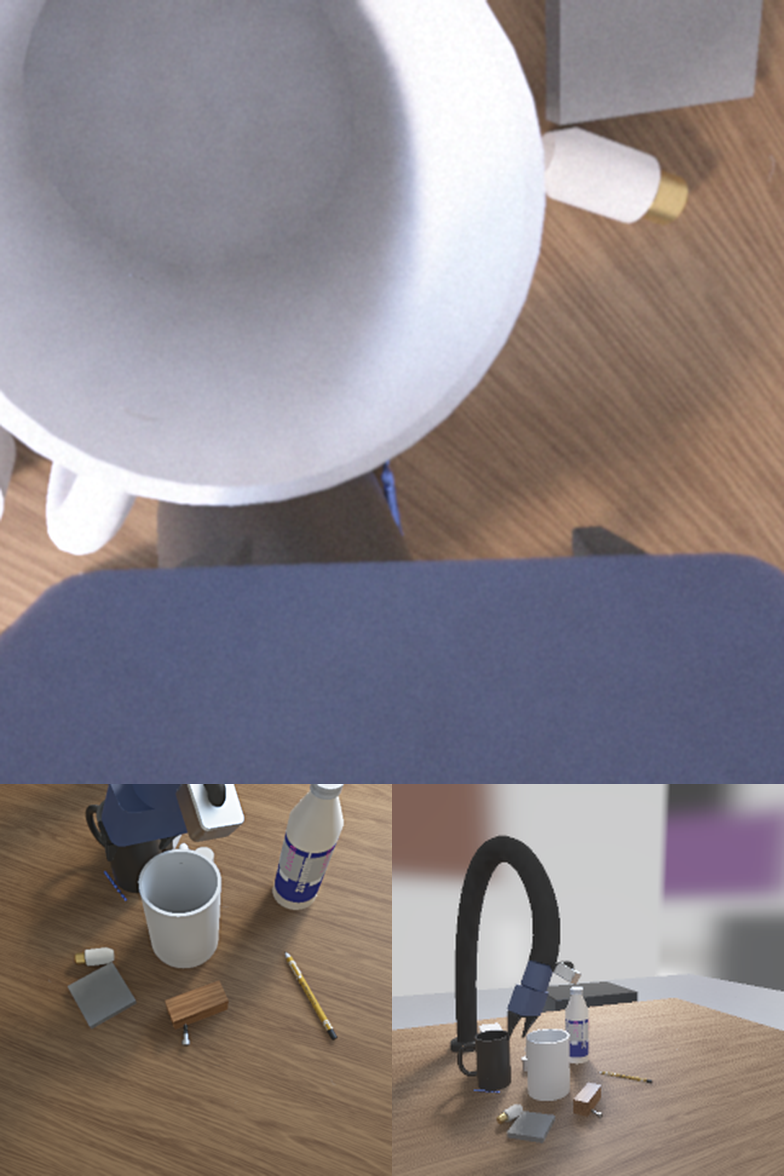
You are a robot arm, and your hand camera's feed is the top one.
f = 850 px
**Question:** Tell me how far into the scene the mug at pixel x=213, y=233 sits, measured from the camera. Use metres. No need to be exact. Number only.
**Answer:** 0.22

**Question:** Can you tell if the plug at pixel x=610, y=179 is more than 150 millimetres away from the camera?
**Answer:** yes

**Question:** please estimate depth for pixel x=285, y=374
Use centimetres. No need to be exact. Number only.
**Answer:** 16

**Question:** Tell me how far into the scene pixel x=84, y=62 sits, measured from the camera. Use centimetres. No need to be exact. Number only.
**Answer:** 20

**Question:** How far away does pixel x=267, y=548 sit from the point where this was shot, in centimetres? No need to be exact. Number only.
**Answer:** 19

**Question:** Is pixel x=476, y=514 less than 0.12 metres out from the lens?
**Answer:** no

